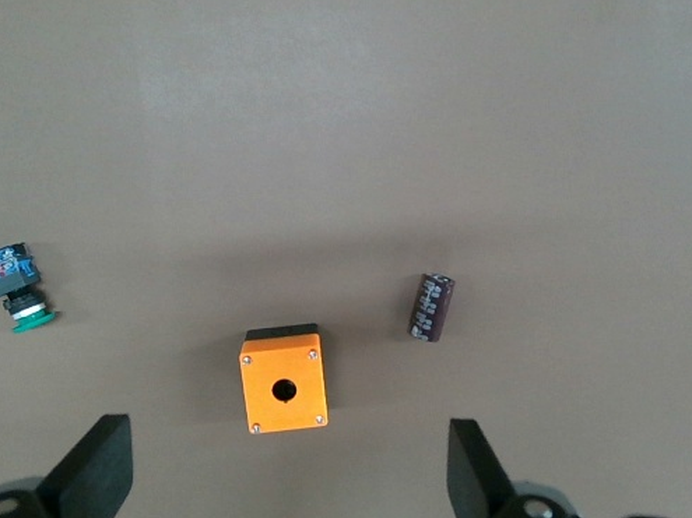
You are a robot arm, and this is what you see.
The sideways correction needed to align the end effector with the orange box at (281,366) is 3 cm left.
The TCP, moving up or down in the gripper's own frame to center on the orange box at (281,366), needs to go 9 cm down.
